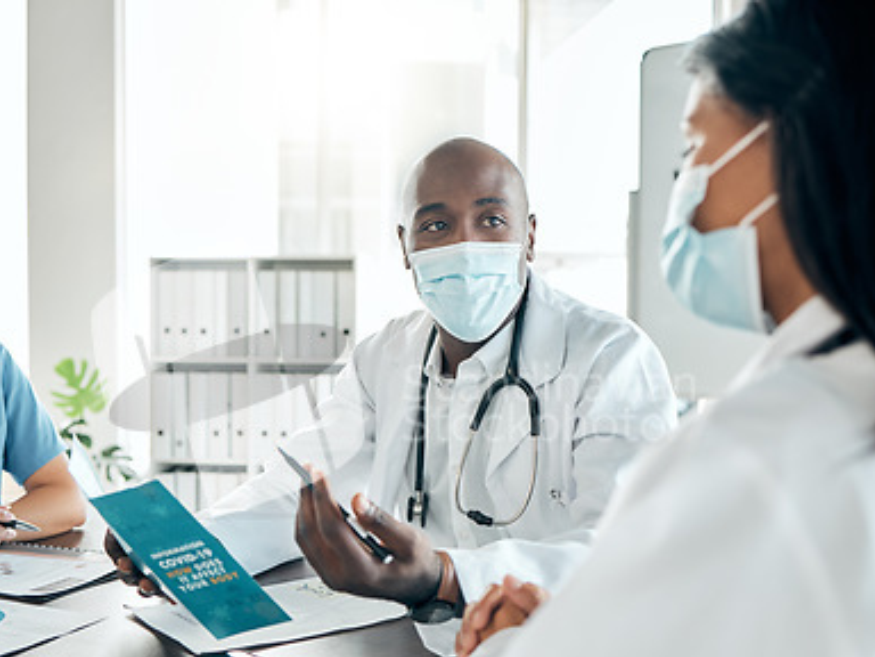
how wide would u say the stethoscope is
In metres, please.
=> 0.15 metres
What's the 3D distance the blue booklet at [187, 560] to the notepad at [26, 573], in metres?
=> 0.30 metres
Of the blue booklet and the blue surgical face mask at [714, 252], which lies nearer to the camera?
=> the blue surgical face mask
What's the distance from my viewpoint to the notepad at [26, 573], in metres?
=> 1.63 metres
